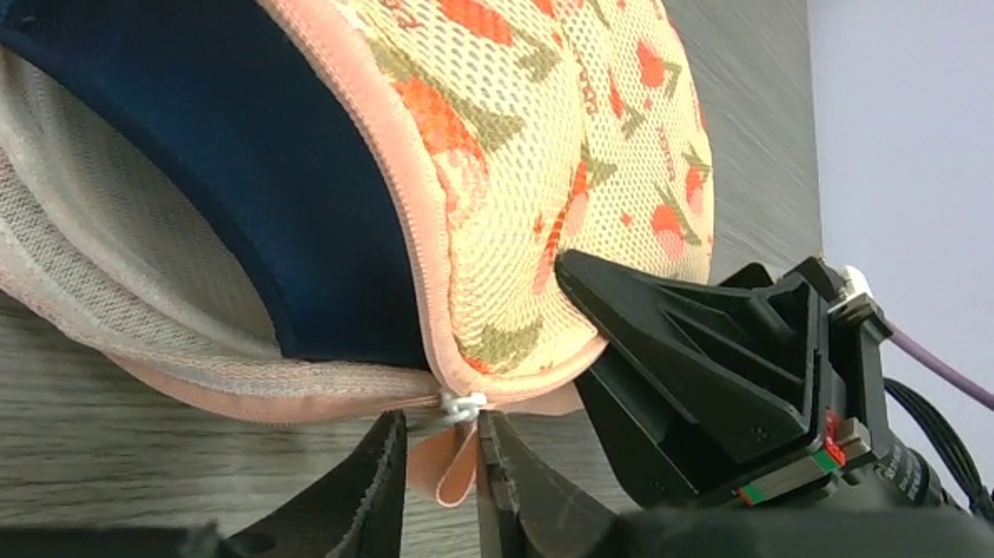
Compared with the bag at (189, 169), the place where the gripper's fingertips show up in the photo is lower.
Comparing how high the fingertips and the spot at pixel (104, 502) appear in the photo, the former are higher.
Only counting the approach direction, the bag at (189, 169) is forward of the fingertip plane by 17mm.
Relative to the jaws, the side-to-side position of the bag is 45mm left.
